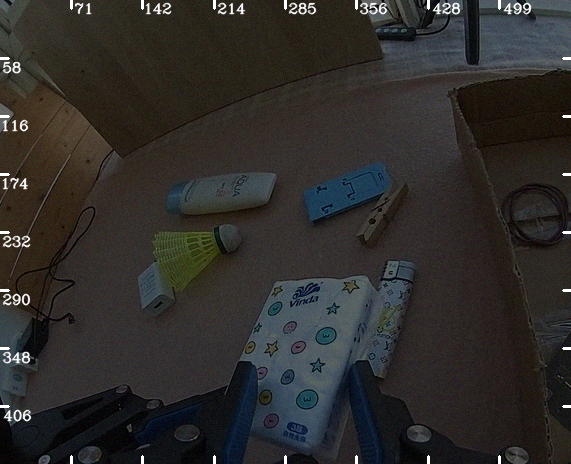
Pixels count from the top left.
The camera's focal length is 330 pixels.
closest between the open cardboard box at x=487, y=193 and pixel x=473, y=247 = The open cardboard box at x=487, y=193
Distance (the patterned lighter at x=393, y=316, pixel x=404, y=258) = 4.7 centimeters
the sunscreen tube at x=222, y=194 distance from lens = 32.8 centimeters
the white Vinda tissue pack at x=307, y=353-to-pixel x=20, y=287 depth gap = 37.6 centimeters
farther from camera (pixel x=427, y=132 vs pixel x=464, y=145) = Pixel x=427, y=132
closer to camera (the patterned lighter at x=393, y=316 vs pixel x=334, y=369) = Pixel x=334, y=369
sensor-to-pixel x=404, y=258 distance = 22.6 centimeters
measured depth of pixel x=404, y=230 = 23.7 centimeters
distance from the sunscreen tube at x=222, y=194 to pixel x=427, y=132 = 20.5 centimeters
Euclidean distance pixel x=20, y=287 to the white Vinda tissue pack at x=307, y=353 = 64.7 centimeters
